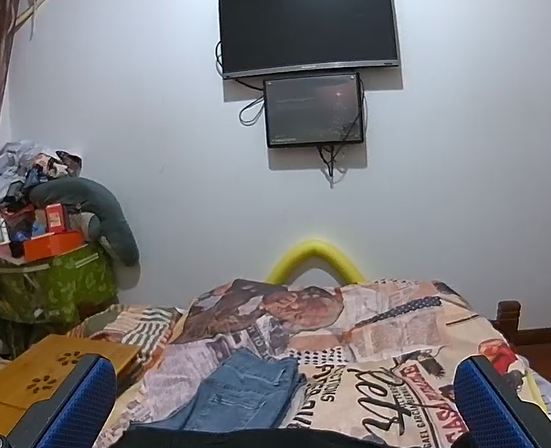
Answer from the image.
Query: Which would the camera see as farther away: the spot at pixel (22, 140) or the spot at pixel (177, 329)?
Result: The spot at pixel (22, 140)
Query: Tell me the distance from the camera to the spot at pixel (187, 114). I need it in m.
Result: Approximately 1.74 meters
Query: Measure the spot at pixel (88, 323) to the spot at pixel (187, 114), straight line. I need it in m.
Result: Approximately 1.00 meters
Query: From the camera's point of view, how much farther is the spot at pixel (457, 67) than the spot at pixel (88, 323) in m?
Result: Approximately 0.29 meters
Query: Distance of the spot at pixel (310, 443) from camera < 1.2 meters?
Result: Yes
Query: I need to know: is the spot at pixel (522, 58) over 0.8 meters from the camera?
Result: Yes
